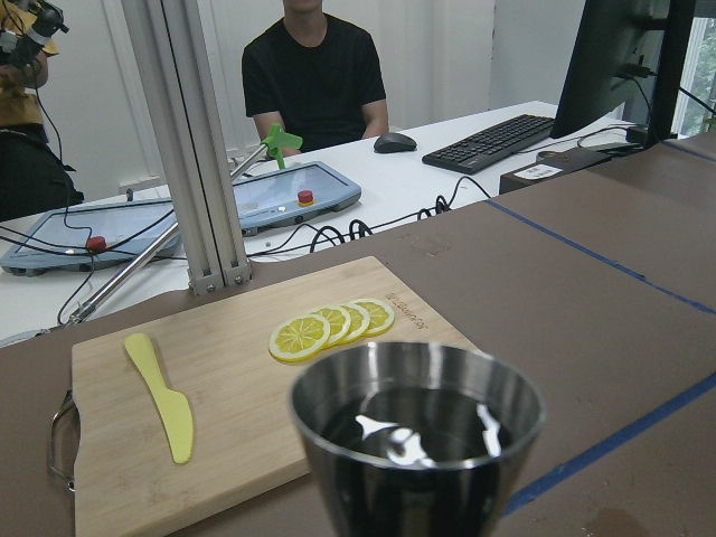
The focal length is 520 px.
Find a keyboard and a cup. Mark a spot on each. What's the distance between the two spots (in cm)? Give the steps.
Keyboard: pixel (500, 140), depth ≈ 127.6 cm
Cup: pixel (418, 431), depth ≈ 12.5 cm
Offset in the image plane ≈ 49.0 cm
Depth offset = 127.6 - 12.5 = 115.1 cm
Total distance = sqrt(offset in the image plane^2 + depth offset^2) = sqrt(49.0^2 + 115.1^2) = 125.1 cm
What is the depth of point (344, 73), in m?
1.66
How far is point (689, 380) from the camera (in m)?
0.43
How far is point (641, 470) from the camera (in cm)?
36.2
